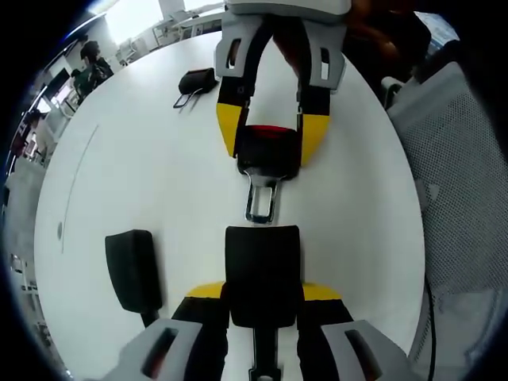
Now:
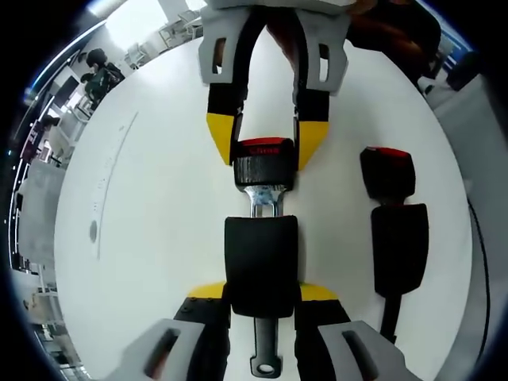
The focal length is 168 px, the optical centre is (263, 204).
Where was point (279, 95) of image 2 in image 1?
[190, 109]
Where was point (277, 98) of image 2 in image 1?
[187, 112]
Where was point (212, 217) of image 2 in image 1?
[119, 223]
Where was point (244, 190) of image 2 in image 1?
moved
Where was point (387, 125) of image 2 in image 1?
hidden
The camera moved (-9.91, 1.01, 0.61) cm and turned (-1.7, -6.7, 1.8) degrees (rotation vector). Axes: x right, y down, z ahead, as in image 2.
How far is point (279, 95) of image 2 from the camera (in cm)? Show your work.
Match in image 1: (190, 109)
Lens distortion: too large to triangulate
Estimated depth ≈ 18.2 cm
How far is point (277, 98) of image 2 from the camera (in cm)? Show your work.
Match in image 1: (187, 112)
Lens distortion: too large to triangulate
Estimated depth ≈ 18.0 cm
